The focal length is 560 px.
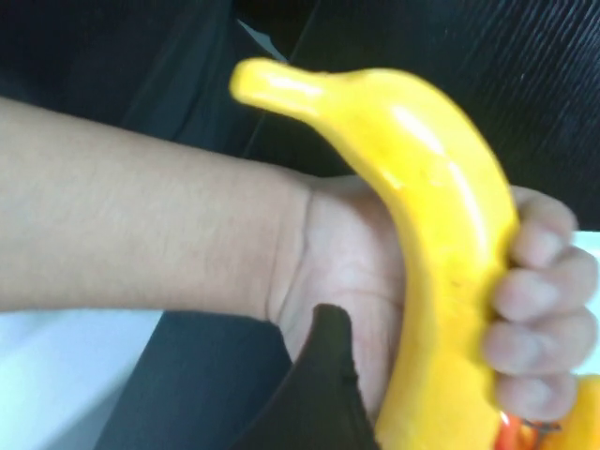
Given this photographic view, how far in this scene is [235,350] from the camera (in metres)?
0.46

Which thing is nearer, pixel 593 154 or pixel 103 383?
pixel 593 154

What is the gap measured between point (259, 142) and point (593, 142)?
0.704 ft

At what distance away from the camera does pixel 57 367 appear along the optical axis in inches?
19.54

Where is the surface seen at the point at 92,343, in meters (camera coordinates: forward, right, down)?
(0.491, -0.176, 0.096)

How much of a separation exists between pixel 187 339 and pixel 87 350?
0.09 meters

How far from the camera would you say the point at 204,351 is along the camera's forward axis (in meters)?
0.48

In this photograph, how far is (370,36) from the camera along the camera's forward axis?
14.67 inches

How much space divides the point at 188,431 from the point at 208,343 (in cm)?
8.1

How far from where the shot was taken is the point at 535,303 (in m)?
0.17

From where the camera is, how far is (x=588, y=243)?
32.6 centimetres

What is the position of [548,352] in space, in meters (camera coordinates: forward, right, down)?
(0.175, 0.077, 0.037)

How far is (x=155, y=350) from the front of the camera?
1.645ft

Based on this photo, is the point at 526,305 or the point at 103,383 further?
the point at 103,383

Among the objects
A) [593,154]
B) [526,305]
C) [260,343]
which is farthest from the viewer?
[260,343]

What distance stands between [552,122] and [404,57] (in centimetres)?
9.9

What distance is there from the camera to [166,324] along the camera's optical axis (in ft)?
1.62
